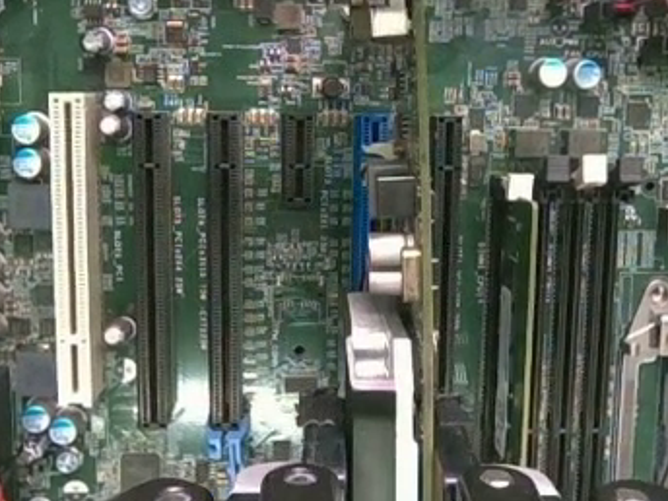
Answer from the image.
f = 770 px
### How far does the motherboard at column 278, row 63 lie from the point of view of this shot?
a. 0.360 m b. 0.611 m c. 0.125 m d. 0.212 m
d

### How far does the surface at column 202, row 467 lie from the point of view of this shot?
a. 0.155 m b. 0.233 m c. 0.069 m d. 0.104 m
b

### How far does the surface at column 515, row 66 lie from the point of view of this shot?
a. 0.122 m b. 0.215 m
b

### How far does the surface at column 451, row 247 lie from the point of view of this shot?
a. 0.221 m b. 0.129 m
a

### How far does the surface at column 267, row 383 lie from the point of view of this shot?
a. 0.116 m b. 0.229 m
b

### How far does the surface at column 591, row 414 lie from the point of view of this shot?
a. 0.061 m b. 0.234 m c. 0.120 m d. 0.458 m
b

